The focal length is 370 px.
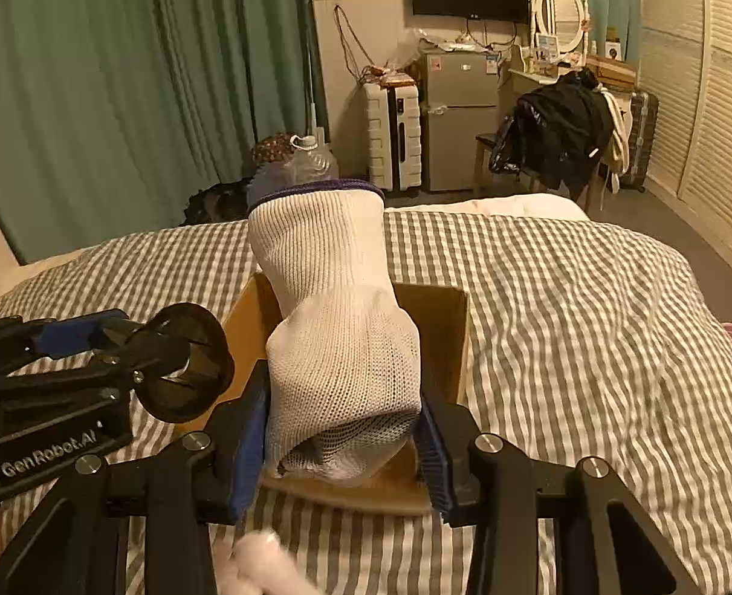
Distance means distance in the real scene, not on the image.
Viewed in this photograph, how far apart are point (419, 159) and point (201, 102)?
54.51 inches

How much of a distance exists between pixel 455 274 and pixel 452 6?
78.40 inches

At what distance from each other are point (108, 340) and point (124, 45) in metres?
1.922

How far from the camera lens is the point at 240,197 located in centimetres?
212.8

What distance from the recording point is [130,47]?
4.156 ft

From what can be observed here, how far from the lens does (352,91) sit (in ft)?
6.499

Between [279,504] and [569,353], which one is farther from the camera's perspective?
[569,353]

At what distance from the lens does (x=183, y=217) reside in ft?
6.424

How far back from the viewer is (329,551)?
0.271m

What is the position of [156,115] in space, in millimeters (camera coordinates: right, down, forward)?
(-1146, -990, 1636)

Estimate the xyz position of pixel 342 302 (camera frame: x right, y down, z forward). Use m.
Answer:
(-0.008, 0.001, 0.122)

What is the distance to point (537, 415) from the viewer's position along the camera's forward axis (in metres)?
0.356

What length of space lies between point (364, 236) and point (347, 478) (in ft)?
0.297

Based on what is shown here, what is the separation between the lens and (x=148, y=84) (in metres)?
1.514

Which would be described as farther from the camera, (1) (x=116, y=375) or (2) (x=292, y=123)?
(2) (x=292, y=123)

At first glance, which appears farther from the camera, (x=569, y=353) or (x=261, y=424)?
(x=569, y=353)

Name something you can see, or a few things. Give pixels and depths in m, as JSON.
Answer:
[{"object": "black cup", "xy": [188, 361], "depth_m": 0.162}, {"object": "white knitted glove", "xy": [337, 328], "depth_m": 0.114}, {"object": "box", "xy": [443, 316], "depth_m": 0.359}, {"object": "white bottle", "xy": [281, 571], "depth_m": 0.235}]

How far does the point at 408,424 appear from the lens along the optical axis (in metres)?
0.106
